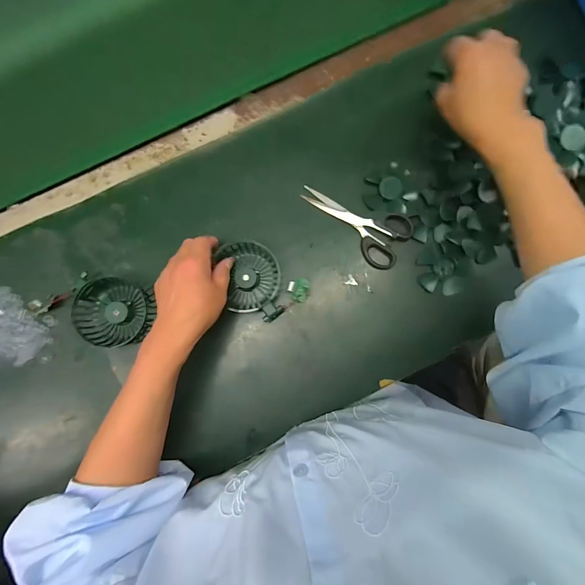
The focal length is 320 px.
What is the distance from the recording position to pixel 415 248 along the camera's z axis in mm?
428

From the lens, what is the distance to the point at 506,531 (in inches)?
7.12

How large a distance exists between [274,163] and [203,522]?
0.420 m

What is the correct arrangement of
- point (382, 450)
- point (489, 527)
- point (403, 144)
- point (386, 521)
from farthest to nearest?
point (403, 144) → point (382, 450) → point (386, 521) → point (489, 527)

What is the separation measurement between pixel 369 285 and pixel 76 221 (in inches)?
15.76

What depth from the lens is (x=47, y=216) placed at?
456 millimetres

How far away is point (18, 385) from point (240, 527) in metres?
0.373

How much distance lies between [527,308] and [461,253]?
13.6 centimetres

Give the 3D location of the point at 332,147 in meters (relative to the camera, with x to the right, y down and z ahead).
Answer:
(0.057, -0.196, 0.448)

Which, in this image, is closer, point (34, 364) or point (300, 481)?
point (300, 481)

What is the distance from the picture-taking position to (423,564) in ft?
0.635

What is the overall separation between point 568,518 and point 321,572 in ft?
0.521

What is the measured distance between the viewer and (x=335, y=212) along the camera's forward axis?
44.2cm

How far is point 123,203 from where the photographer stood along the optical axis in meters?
0.463

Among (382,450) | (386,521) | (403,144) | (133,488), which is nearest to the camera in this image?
(386,521)

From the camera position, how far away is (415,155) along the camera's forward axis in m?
0.433

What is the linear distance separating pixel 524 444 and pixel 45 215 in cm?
58.9

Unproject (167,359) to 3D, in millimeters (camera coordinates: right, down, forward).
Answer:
(-126, 70, 341)

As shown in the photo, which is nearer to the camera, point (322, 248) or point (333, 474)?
point (333, 474)

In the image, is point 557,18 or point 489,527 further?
point 557,18

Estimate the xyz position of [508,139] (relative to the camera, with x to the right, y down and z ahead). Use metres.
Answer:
(0.206, -0.145, 0.298)

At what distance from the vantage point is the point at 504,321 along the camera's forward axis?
1.094 feet

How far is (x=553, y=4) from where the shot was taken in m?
0.460
